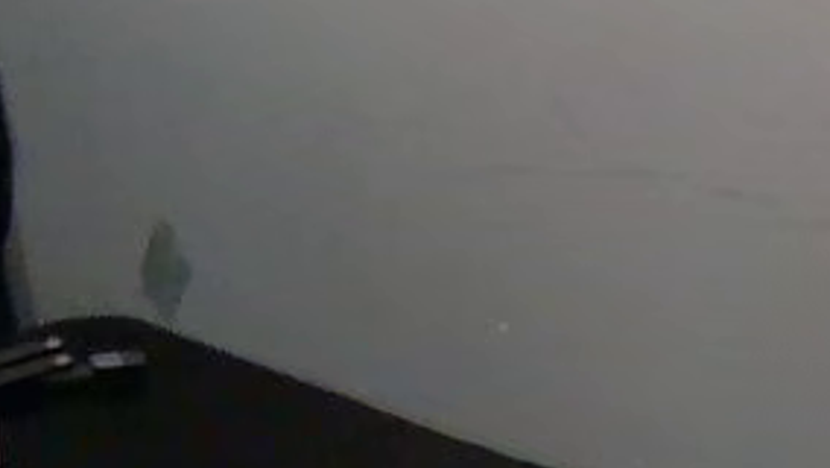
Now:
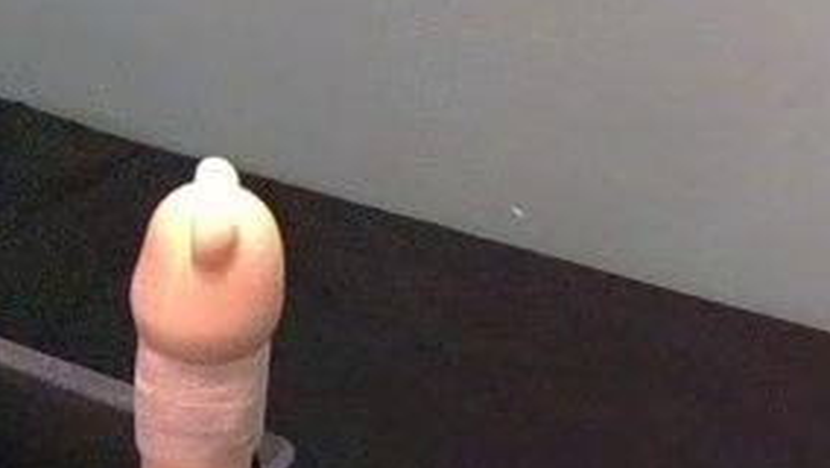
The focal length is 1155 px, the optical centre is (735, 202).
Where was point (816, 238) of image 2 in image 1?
out of view
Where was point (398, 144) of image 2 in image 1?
out of view
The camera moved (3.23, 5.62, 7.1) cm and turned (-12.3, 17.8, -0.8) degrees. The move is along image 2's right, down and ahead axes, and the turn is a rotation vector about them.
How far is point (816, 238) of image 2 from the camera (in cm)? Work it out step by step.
Match in image 1: out of view, so can't triangulate
Estimated depth ≈ 43.6 cm
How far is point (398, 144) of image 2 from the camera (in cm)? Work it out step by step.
Match in image 1: out of view, so can't triangulate
Estimated depth ≈ 47.4 cm
